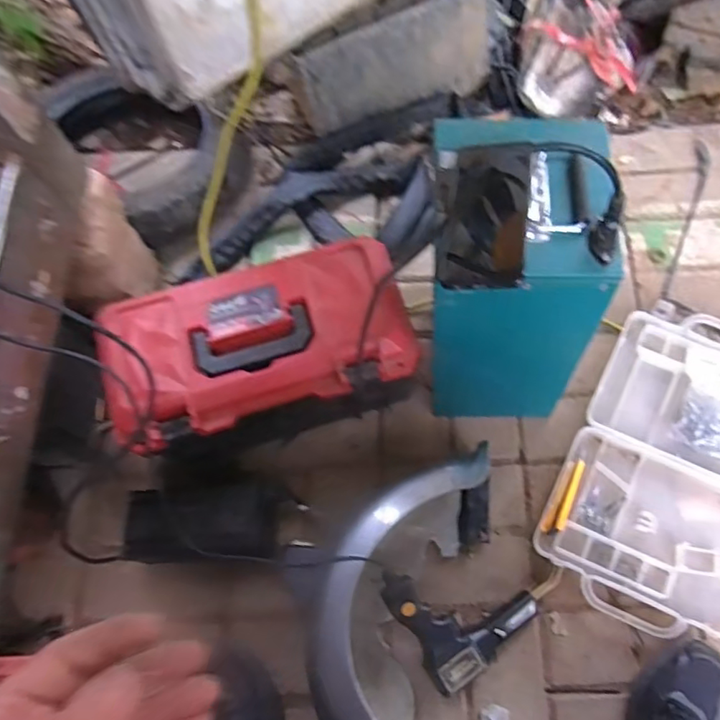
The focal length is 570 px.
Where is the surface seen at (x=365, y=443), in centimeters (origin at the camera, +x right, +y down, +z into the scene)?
(1.2, 12.5, 80.1)

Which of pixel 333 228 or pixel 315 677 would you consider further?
pixel 333 228

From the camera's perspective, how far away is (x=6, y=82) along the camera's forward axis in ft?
2.214

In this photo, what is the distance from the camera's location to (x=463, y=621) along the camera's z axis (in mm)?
670

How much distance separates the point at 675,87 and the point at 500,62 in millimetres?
315

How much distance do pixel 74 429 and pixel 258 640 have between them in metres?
0.388

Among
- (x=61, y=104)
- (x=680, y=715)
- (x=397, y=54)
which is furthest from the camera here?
(x=61, y=104)

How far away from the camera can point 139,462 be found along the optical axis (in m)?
0.837

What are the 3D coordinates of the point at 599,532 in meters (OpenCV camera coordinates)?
(0.315, 0.227, 0.681)

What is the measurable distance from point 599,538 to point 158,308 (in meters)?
0.613

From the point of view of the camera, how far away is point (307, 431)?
0.817 metres

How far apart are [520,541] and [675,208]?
0.605 m

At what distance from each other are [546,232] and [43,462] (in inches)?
27.38

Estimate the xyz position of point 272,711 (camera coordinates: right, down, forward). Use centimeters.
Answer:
(-10.1, 40.8, 61.3)

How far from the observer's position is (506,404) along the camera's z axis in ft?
2.429

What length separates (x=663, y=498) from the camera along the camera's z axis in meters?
0.701

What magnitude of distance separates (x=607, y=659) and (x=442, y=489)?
0.301 m

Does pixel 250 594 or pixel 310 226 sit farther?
pixel 310 226

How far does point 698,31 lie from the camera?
3.677ft

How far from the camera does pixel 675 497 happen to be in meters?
0.700

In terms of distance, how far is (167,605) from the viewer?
29.12 inches

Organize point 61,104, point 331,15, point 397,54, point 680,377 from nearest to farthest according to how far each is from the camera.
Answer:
point 331,15
point 680,377
point 397,54
point 61,104

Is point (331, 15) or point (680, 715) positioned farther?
point (331, 15)
